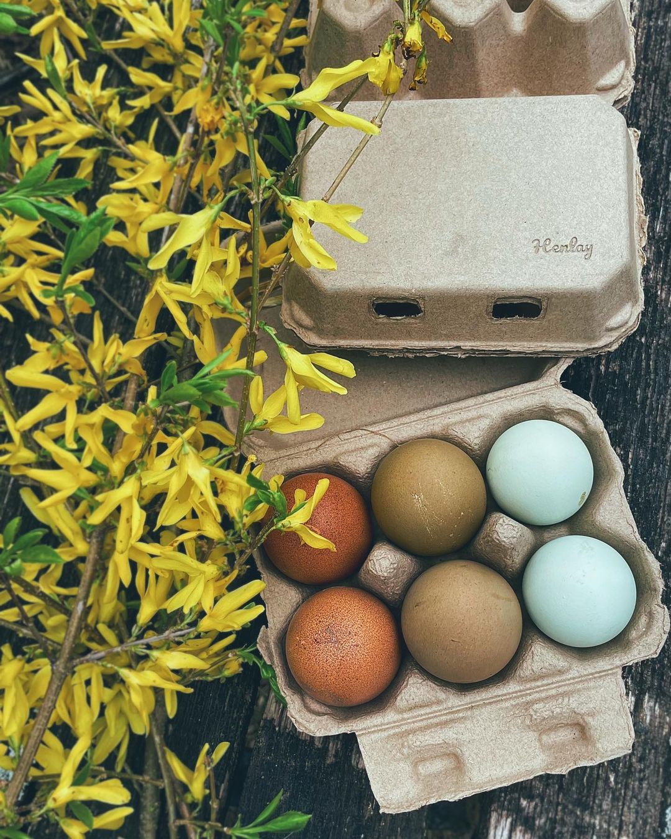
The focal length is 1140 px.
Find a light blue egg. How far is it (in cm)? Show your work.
Pixel: (579, 591)
Edges: (531, 558), (627, 623)
Size in the image = sqrt((627 - 531)^2 + (623 - 558)^2) = 116 px
Actual size ≈ 4.3 cm
Distance = focal length * actual size / size in the image = 1140 * 4.3 / 116 = 42.3 cm
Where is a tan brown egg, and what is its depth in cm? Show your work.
Pixel: (343, 646)
Edges: (331, 588), (355, 704)
Size in the image = sqrt((355 - 331)^2 + (704 - 588)^2) = 118 px
Actual size ≈ 4.5 cm
Distance = focal length * actual size / size in the image = 1140 * 4.5 / 118 = 43.5 cm
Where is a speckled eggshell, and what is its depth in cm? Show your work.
Pixel: (461, 621)
Edges: (429, 568), (494, 673)
Size in the image = sqrt((494 - 429)^2 + (673 - 568)^2) = 123 px
Actual size ≈ 4.6 cm
Distance = focal length * actual size / size in the image = 1140 * 4.6 / 123 = 42.6 cm
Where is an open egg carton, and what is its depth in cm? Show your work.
Pixel: (542, 671)
Edges: (414, 359), (512, 782)
Size in the image = sqrt((512 - 414)^2 + (782 - 359)^2) = 434 px
Actual size ≈ 16.9 cm
Distance = focal length * actual size / size in the image = 1140 * 16.9 / 434 = 44.4 cm
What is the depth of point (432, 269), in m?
0.44
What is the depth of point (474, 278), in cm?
43.5
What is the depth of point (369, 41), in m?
0.45
